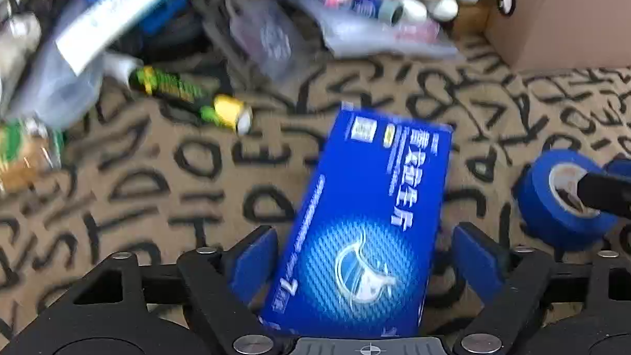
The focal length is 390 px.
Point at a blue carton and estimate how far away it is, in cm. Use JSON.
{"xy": [370, 227], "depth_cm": 15.0}
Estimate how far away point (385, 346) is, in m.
0.06
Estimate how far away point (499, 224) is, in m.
0.19
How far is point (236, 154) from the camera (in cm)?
19.9
